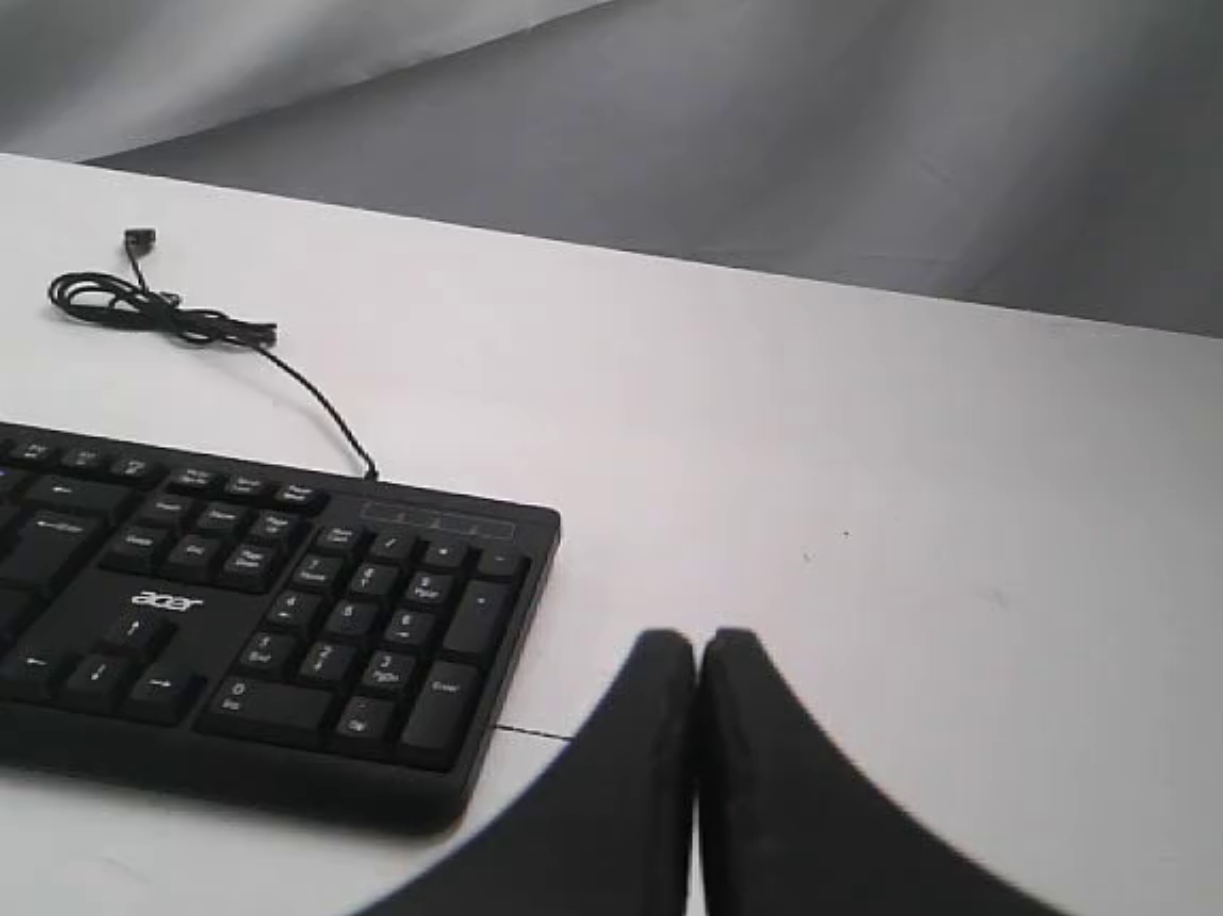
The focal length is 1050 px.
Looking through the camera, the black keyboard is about 33.1 cm away.
